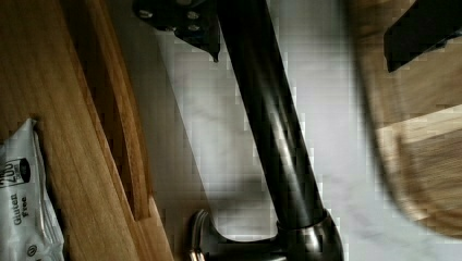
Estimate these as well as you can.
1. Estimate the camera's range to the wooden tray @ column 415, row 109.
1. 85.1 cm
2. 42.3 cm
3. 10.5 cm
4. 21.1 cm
4.
